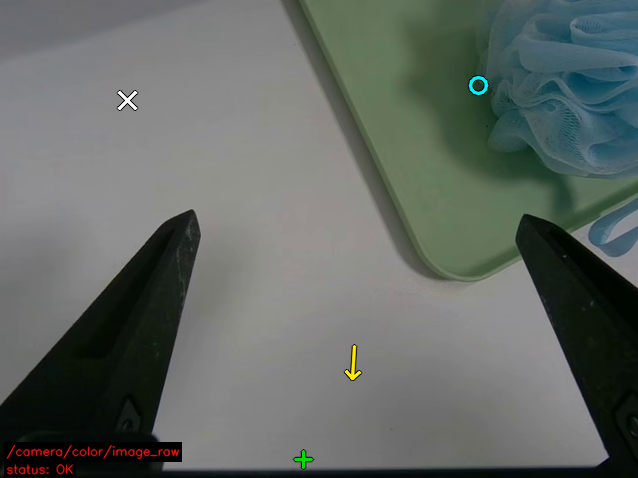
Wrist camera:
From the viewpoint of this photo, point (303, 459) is 230 millimeters away.
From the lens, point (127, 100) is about 242 millimeters away.
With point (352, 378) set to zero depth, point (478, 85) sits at 47 millimeters.
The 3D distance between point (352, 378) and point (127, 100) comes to 202 millimeters.
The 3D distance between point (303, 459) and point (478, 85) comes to 259 millimeters.
